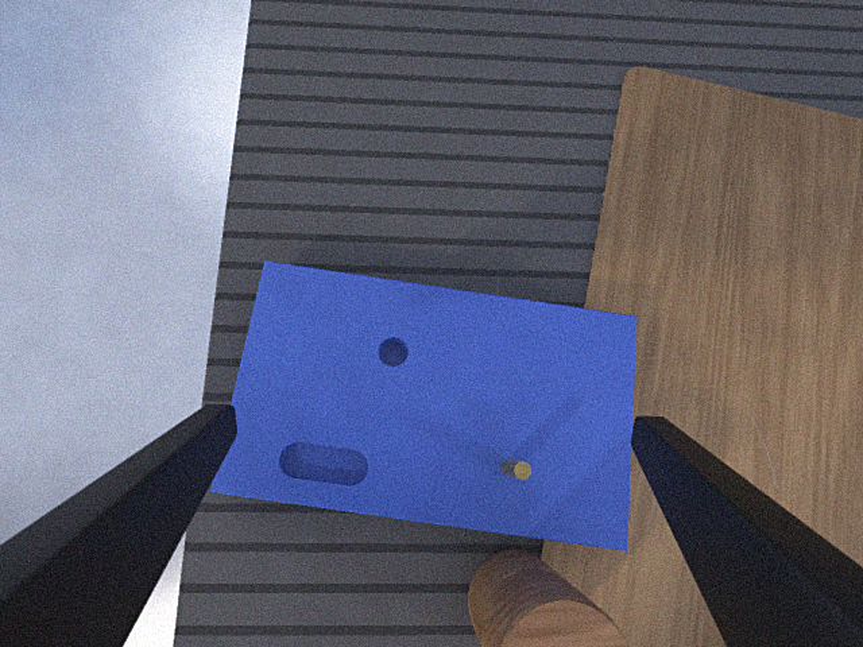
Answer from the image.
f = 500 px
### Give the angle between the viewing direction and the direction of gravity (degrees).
14

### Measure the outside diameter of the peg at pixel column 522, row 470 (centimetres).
0.5

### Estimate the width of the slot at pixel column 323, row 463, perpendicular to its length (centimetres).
1.2

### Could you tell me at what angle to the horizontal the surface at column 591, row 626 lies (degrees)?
0

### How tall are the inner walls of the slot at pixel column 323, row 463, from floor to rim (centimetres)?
0.4

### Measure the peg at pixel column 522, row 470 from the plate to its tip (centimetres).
2.3

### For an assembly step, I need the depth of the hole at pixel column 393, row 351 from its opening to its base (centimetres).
0.7

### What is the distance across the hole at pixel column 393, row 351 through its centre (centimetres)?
1.1

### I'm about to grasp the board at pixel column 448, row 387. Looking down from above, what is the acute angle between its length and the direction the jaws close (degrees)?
6

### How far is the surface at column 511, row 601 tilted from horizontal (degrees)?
90

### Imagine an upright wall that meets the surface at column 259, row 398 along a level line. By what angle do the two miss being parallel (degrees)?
90

